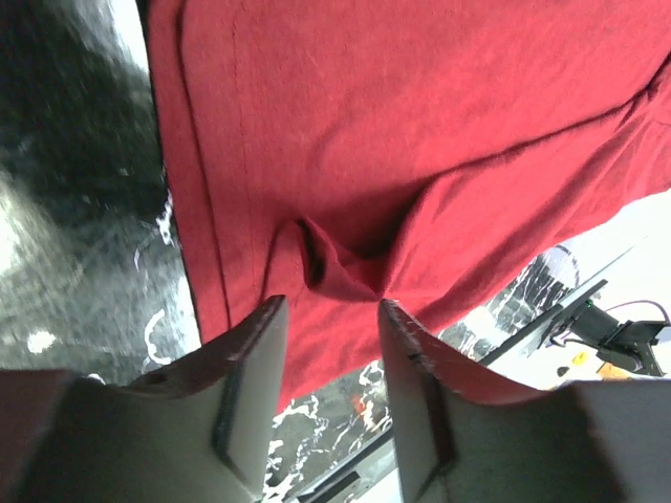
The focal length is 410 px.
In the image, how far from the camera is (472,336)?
0.432 metres

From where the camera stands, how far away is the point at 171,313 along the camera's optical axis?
0.507 ft

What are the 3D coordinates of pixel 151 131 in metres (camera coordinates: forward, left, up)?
(0.113, 0.051, 0.034)

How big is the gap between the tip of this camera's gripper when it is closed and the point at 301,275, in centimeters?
3.6

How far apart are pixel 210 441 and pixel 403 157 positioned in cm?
14.8

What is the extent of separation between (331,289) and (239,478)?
0.093 m

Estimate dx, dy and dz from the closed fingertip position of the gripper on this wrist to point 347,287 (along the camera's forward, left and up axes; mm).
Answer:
(22, -6, 6)

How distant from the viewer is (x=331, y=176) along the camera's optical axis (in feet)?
0.534

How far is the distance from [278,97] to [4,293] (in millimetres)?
97

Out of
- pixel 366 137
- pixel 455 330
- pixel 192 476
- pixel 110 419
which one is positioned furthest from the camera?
pixel 455 330

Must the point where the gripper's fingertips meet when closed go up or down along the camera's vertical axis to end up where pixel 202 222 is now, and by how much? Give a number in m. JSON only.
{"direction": "up", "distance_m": 0.030}

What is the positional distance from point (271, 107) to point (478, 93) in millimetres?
112

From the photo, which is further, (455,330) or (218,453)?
(455,330)

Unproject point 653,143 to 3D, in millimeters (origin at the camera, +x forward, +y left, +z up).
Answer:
(401, -314, 112)

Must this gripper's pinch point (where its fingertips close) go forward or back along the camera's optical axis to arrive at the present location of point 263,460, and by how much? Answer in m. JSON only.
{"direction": "back", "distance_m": 0.035}

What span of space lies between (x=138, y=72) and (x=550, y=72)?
0.212 meters

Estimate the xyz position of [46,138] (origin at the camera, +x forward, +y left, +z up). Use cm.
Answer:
(9.8, 7.0, 2.8)

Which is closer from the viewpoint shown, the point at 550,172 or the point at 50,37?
the point at 50,37

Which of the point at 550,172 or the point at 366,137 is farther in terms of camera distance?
the point at 550,172

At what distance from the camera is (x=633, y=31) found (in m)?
0.256

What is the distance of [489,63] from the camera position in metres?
0.184

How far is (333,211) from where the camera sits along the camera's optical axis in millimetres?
175

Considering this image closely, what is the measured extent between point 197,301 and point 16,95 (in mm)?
87

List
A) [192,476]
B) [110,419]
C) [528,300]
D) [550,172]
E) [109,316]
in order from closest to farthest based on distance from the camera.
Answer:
[110,419] < [192,476] < [109,316] < [550,172] < [528,300]

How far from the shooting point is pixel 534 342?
65.9 centimetres

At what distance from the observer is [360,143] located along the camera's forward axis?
163 mm

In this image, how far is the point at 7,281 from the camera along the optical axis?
0.111 metres
